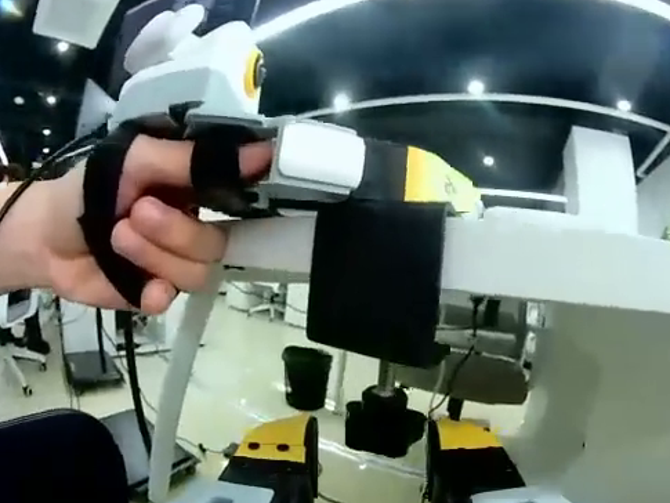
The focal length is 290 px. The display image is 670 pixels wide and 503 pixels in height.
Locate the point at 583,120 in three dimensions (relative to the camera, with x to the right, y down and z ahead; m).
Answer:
(2.860, -1.701, 2.271)

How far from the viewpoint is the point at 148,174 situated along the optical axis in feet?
0.332

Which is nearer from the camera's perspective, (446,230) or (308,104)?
(446,230)

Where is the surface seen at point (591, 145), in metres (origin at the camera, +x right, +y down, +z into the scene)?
(2.849, -1.339, 2.201)

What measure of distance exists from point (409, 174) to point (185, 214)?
0.322 feet

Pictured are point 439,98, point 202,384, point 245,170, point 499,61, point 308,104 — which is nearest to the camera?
point 245,170

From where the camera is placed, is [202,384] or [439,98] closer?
[202,384]

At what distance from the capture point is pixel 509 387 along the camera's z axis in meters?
0.758

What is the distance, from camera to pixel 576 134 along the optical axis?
2.315m

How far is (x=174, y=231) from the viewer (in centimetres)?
11.2

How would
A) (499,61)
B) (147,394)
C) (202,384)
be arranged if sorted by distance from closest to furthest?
(147,394) → (202,384) → (499,61)

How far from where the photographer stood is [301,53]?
266.6 cm

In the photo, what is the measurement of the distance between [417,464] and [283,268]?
1162 mm

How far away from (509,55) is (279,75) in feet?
8.393

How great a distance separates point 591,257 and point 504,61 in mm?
3245

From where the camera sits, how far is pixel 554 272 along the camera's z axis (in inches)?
2.86

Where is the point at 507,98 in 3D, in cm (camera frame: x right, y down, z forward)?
(181.8, -176.7, 249.3)

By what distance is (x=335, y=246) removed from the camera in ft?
0.342

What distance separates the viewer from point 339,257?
0.103m

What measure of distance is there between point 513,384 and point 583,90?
326.2cm

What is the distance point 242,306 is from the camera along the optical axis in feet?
12.144

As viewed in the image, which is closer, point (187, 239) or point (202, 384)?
point (187, 239)

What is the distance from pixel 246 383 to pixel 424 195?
6.049 ft
